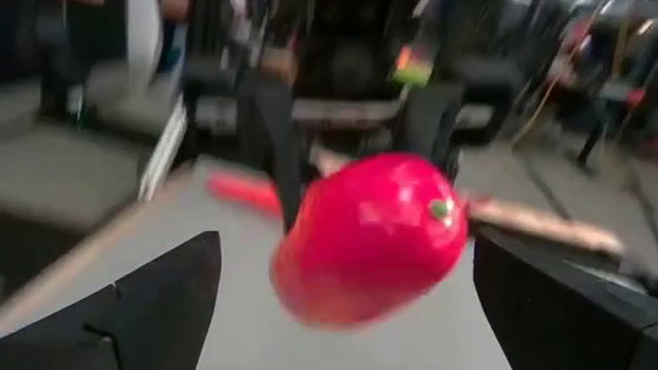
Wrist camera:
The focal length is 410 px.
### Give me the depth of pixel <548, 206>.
2967 mm

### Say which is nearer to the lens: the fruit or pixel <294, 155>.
the fruit

